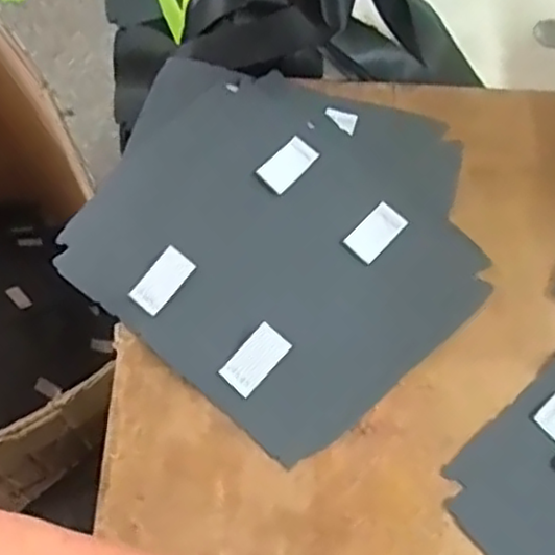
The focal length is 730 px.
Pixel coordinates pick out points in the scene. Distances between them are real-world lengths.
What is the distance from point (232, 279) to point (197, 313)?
0.027 meters

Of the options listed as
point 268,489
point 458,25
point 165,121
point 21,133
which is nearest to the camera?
point 268,489

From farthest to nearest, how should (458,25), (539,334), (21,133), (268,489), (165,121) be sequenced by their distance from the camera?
(21,133), (458,25), (165,121), (539,334), (268,489)

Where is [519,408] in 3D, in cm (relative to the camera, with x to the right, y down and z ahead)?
(12.9, 7.0, 38.9)

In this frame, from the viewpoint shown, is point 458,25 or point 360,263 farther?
point 458,25

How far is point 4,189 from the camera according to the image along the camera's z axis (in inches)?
44.80

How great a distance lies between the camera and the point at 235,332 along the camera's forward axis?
392 millimetres

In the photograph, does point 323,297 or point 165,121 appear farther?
point 165,121

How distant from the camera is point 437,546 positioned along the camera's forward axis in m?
0.359

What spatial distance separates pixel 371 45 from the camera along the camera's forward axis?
50.6 cm

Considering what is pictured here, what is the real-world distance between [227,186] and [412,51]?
0.162 m

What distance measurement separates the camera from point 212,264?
1.328ft

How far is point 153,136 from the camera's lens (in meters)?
0.446

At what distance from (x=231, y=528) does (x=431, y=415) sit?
0.120 metres

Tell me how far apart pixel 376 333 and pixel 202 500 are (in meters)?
0.129

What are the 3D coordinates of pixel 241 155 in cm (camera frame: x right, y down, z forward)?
(-2.1, -7.2, 43.7)

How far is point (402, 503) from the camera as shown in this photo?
0.366 meters

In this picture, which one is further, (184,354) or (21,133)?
(21,133)

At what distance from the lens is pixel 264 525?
1.174ft

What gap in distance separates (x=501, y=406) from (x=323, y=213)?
146 mm

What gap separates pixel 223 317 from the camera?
39.4cm

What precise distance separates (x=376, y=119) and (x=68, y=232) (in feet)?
0.662

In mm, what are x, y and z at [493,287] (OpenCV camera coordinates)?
(124, 6, 418)
